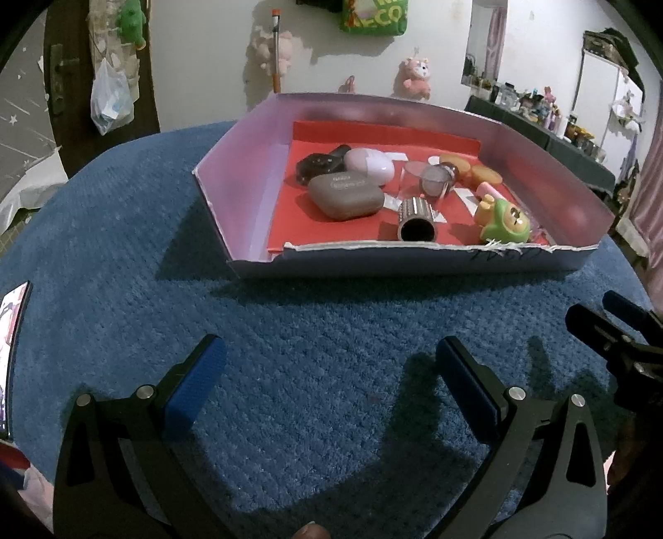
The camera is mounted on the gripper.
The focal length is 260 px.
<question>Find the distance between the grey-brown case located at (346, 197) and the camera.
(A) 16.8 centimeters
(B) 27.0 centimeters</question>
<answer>A</answer>
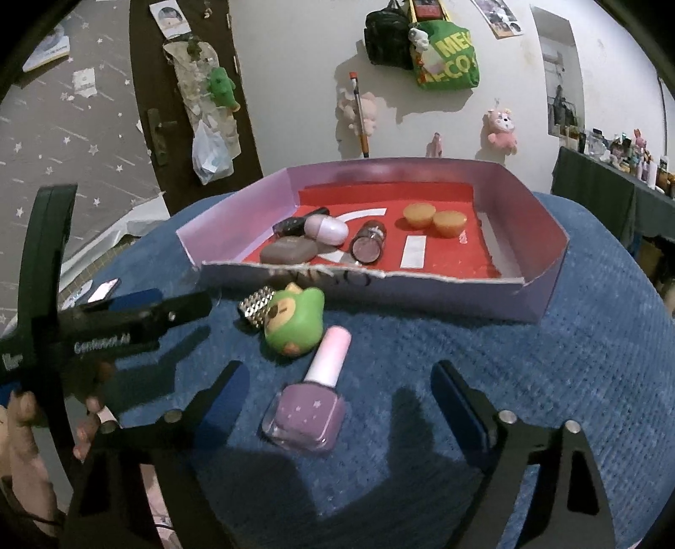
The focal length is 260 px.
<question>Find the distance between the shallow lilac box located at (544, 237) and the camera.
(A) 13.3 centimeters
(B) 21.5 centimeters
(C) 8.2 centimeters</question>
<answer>A</answer>
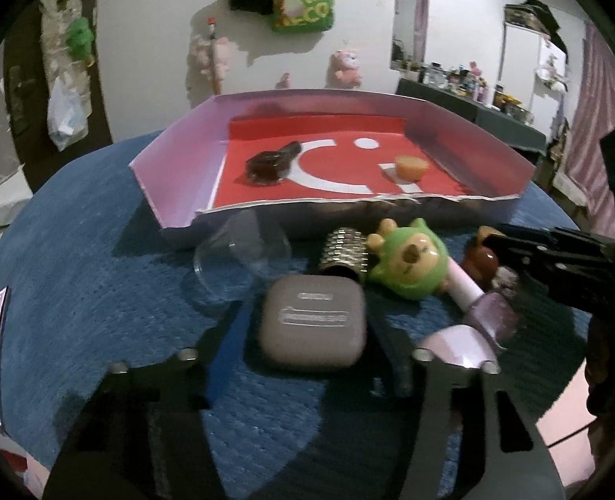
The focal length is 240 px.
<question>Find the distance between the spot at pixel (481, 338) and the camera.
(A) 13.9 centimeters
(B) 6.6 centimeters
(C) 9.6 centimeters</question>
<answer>C</answer>
